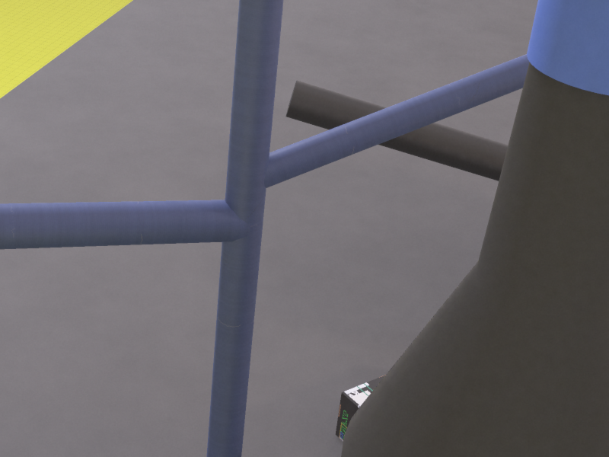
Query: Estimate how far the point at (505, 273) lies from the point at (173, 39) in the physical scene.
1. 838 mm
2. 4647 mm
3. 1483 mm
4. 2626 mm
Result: 1
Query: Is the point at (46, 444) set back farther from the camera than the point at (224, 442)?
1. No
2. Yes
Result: 2
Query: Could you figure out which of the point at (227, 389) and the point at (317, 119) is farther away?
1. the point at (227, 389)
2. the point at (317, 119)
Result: 2
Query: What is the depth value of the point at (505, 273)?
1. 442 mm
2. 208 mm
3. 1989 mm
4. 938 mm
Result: 2
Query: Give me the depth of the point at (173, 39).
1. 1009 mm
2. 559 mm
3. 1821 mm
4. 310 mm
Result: 1
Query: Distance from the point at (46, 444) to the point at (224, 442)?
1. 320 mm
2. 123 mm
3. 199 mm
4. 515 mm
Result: 3
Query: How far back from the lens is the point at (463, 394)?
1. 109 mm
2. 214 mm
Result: 2
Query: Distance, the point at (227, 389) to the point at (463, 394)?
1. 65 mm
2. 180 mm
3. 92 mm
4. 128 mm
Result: 4
